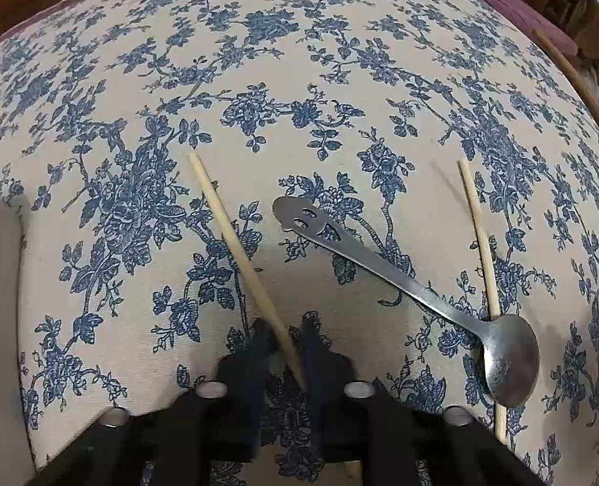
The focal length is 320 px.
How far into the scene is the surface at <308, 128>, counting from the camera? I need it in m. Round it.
0.18
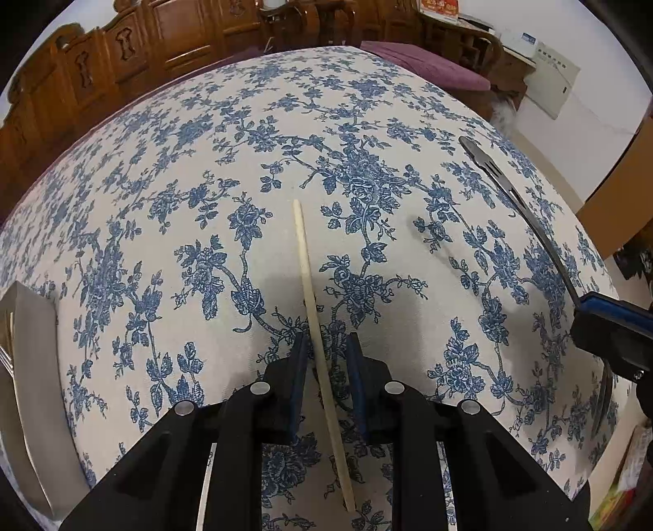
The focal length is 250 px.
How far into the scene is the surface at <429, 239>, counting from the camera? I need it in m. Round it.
0.16
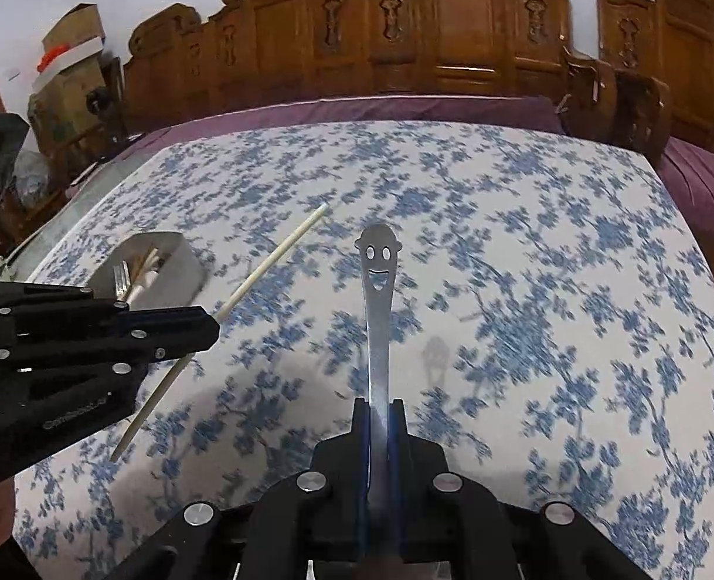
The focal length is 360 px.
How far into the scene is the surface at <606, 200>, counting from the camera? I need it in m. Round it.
0.37
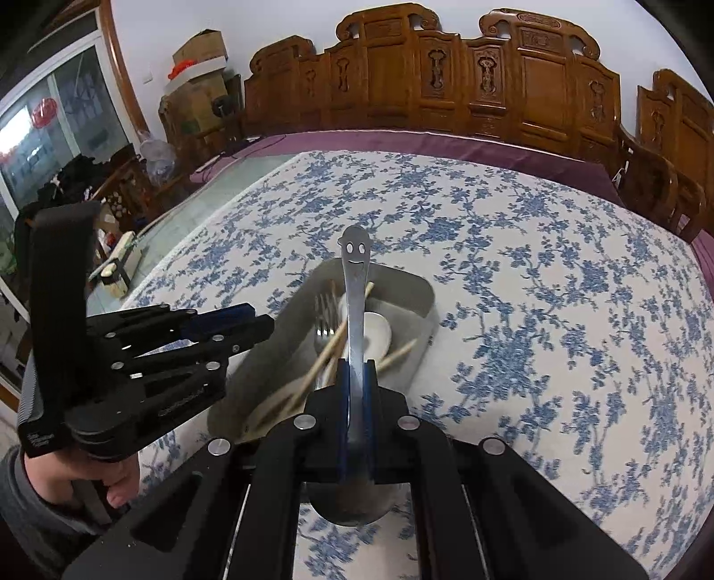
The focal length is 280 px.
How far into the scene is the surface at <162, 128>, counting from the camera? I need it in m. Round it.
1.35
